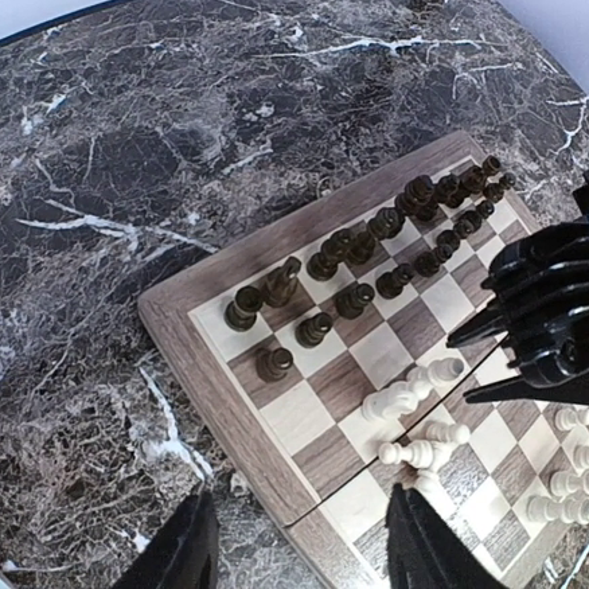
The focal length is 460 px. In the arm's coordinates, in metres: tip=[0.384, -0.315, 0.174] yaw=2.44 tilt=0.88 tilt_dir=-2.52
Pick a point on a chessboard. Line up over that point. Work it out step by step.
Chessboard: at (296, 433)
Going straight down, the gripper lands at: (219, 484)
Gap right in the picture: about 0.036 m
Gap up in the picture: about 0.028 m
Picture right, in the arm's axes = (cos(yaw), sin(yaw)) = (cos(2.44), sin(2.44)) = (-0.764, 0.645)
Picture up, in the arm's axes = (-sin(yaw), cos(yaw)) = (-0.645, -0.764)
Move = gap right * picture right + gap up * picture up = 0.036 * (-0.764, 0.645) + 0.028 * (-0.645, -0.764) = (-0.046, 0.002) m
New position = tip + move = (0.384, -0.315) + (-0.046, 0.002) = (0.338, -0.313) m
Length of the move = sqrt((-0.046)^2 + 0.002^2) = 0.046 m
Lined up already (within 0.02 m)? 0.046 >= 0.02, so no
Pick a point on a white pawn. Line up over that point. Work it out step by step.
White pawn: at (568, 417)
Going straight down, the gripper lands at: (219, 484)
Gap right in the picture: about 0.236 m
Gap up in the picture: about 0.028 m
Picture right, in the arm's axes = (cos(yaw), sin(yaw)) = (cos(2.44), sin(2.44)) = (-0.764, 0.645)
Picture up, in the arm's axes = (-sin(yaw), cos(yaw)) = (-0.645, -0.764)
Move = gap right * picture right + gap up * picture up = 0.236 * (-0.764, 0.645) + 0.028 * (-0.645, -0.764) = (-0.198, 0.131) m
New position = tip + move = (0.384, -0.315) + (-0.198, 0.131) = (0.186, -0.184) m
Length of the move = sqrt((-0.198)^2 + 0.131^2) = 0.237 m
Lined up already (within 0.02 m)? 0.237 >= 0.02, so no
